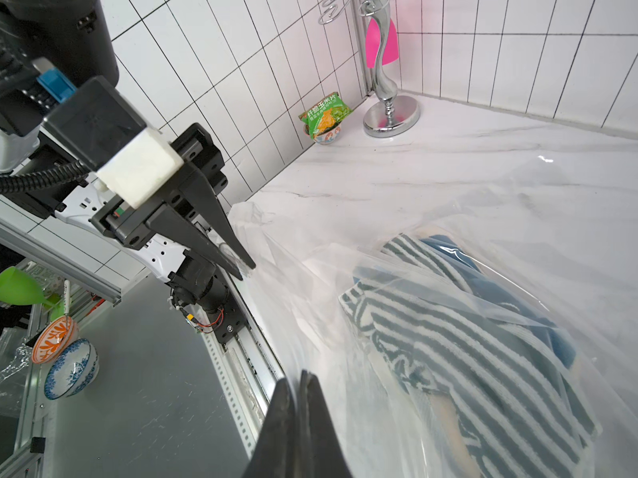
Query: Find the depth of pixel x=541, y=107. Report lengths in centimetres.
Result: ~60.9cm.
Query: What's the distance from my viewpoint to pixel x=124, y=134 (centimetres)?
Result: ~11.5cm.
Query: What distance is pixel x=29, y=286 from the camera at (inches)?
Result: ~26.8in.
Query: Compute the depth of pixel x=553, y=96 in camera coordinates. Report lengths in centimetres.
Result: ~58.3cm.
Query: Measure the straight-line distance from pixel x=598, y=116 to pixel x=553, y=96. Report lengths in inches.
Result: ~3.3in.
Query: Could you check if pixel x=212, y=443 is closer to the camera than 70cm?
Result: Yep.
